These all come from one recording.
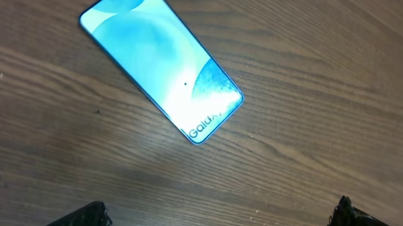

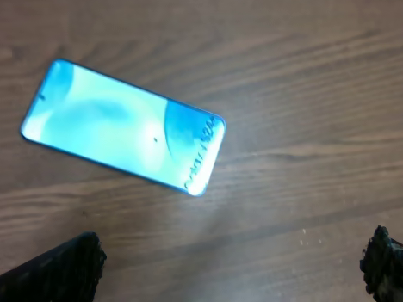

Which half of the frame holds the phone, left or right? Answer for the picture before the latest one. left
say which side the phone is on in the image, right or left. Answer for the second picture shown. left
